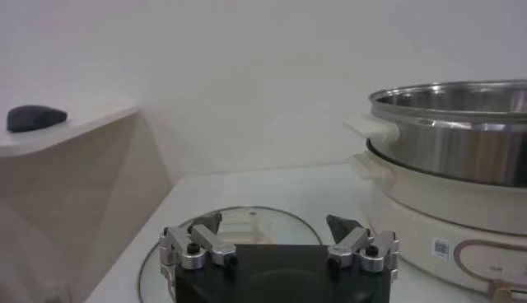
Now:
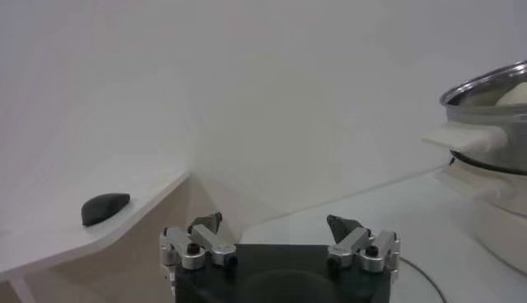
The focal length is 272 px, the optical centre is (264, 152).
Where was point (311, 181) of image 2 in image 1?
[253, 146]
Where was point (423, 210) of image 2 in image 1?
[338, 190]
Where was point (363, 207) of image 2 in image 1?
[291, 178]
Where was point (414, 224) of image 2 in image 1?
[326, 199]
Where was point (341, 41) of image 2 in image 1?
[311, 21]
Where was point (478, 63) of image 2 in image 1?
[420, 78]
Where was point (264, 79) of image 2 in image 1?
[231, 36]
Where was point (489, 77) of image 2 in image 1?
[412, 89]
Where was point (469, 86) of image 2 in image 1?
[397, 92]
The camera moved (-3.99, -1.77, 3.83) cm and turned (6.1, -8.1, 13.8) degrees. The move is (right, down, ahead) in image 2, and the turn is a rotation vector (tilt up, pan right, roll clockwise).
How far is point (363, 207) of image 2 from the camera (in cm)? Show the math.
Same point in image 1: (291, 178)
Lens distortion: small
Without the rotation = (291, 178) rotated by (-6.1, 8.1, -13.8) degrees = (340, 196)
Disparity in x = 340 - 363 = -23 px
Pixels from centre = 340 - 264 = 76 px
Depth = (focal length × move right - pixels from centre × move ahead) / disparity = (272 × (-3.99) - 76 × 3.83) / (-23) = (-1085.28 - 291.08) / (-23) = -1376.36 / (-23) = 59.8 cm
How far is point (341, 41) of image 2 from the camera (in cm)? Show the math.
Same point in image 1: (311, 21)
Lens distortion: small
Without the rotation = (311, 21) rotated by (-6.1, 8.1, -13.8) degrees = (319, 40)
Disparity in x = 319 - 341 = -22 px
Pixels from centre = 319 - 264 = 55 px
Depth = (focal length × move right - pixels from centre × move ahead) / disparity = (272 × (-3.99) - 55 × 3.83) / (-22) = (-1085.28 - 210.65) / (-22) = -1295.93 / (-22) = 58.9 cm
